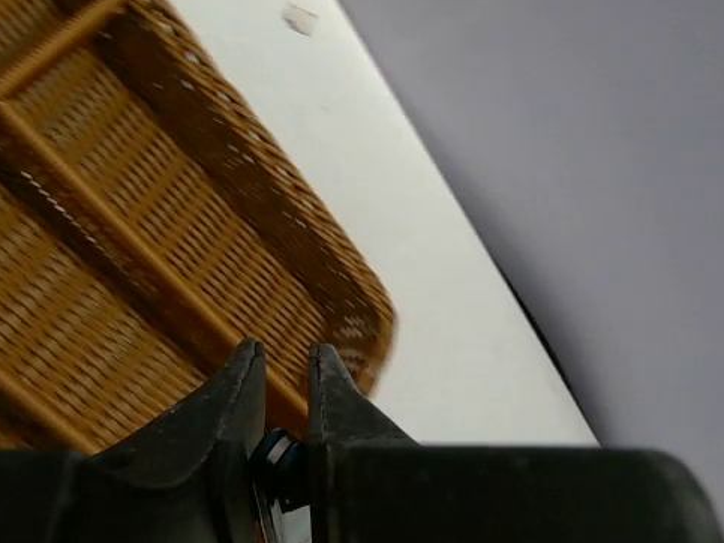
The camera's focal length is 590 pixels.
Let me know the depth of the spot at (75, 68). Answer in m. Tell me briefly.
The z-distance from the camera to the spot at (75, 68) is 0.314m.
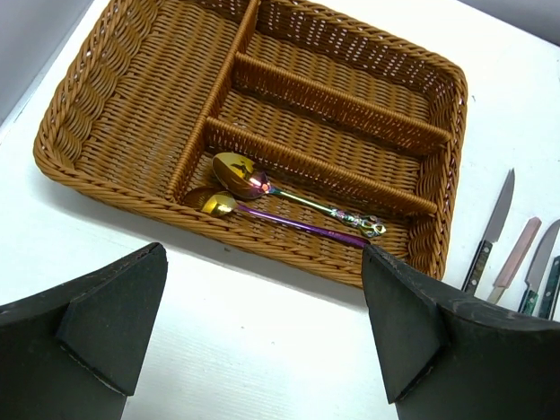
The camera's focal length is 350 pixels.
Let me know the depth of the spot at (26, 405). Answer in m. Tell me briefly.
The z-distance from the camera to the spot at (26, 405) is 0.069m.
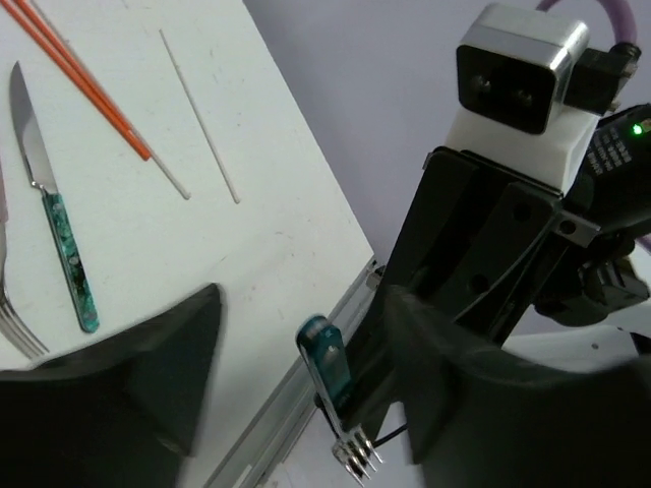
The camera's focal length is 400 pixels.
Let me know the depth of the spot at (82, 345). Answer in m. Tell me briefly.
The z-distance from the camera to the spot at (82, 345) is 0.308m.
